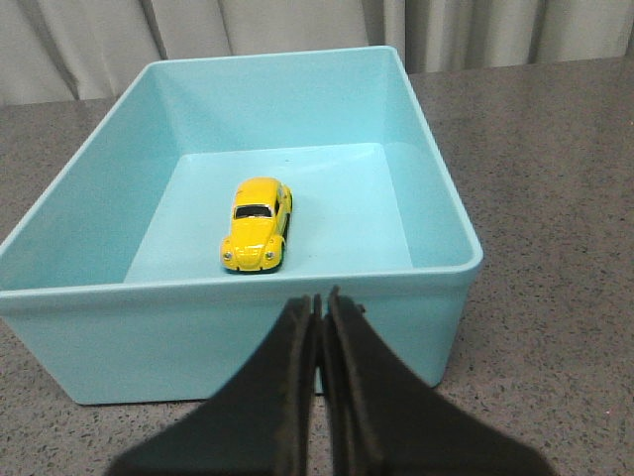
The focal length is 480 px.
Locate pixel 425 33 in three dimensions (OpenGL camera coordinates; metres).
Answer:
(0.147, 0.249, -0.667)

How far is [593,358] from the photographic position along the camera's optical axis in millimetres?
294

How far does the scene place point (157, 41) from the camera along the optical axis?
0.659 m

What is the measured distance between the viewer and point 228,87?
0.491 meters

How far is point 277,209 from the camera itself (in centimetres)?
38.8

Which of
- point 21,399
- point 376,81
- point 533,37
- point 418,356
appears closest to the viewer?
point 418,356

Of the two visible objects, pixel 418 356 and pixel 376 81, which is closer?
pixel 418 356

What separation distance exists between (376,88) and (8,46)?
501mm

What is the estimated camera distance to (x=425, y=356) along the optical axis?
0.862ft

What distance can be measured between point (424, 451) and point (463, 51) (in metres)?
0.722

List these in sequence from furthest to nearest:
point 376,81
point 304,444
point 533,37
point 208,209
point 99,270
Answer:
point 533,37
point 376,81
point 208,209
point 99,270
point 304,444

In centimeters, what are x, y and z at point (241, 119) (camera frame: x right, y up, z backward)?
(-8.0, 10.1, -51.0)

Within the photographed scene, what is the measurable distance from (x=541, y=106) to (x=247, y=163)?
35.3 cm

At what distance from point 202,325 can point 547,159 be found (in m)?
0.389

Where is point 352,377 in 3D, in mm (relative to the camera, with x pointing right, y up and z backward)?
(6, -27, -80)

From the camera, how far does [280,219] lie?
0.388 meters

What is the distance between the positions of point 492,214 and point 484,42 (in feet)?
1.228

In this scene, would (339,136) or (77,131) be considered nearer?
(339,136)

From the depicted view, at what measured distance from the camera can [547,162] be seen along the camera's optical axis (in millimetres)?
478

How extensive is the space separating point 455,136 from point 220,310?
38.4cm

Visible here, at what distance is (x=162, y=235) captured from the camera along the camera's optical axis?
0.419 m

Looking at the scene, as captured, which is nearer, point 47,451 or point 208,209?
point 47,451

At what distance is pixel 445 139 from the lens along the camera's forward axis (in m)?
0.530
